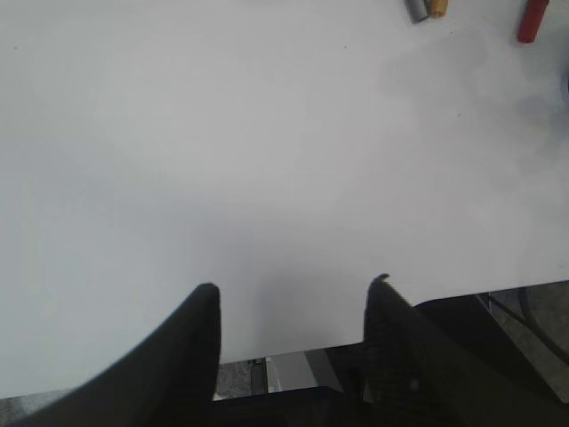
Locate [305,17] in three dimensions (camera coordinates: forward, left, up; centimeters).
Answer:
(31.6, -1.5, 13.1)

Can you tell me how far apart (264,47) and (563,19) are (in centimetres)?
23.4

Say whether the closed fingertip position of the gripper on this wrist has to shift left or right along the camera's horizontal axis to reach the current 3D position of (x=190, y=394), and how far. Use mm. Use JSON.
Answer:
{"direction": "left", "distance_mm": 21}

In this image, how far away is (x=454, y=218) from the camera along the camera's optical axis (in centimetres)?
34.0

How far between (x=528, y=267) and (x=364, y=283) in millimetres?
134

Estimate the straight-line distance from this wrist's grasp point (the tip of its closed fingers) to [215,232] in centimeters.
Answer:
20.4

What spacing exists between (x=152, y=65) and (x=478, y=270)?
288 mm

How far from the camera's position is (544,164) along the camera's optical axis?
1.135 feet

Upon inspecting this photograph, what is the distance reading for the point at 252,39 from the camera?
12.28 inches

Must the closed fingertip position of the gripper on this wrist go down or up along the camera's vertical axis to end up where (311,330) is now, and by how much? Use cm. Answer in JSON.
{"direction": "down", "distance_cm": 6.7}

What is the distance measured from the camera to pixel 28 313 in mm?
306

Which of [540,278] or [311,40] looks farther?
[540,278]

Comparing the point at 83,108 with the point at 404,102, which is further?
the point at 404,102

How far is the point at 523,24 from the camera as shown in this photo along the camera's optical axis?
1.095 feet

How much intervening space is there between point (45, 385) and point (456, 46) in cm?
38.6

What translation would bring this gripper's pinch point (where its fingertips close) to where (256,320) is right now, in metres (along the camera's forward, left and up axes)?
(0.205, 0.023, -0.058)

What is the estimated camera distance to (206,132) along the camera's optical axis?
31.2 cm

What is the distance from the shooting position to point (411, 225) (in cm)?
33.5

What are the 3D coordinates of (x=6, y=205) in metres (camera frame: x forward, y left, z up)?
(0.299, 0.188, -0.004)

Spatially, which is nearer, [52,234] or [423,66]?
[52,234]

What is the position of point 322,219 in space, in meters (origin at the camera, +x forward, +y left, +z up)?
(0.326, -0.028, -0.015)

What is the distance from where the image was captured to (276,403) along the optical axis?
32.4cm

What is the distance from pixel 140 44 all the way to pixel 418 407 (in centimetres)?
29.3

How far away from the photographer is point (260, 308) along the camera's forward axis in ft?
1.067

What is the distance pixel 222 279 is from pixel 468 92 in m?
0.232
